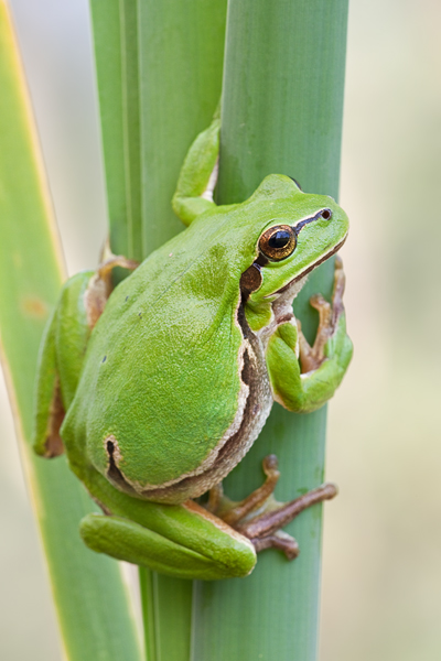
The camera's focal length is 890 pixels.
- How far into the scene is the green tree frog near (x=193, y=374), counting from the camera?
- 3 in.
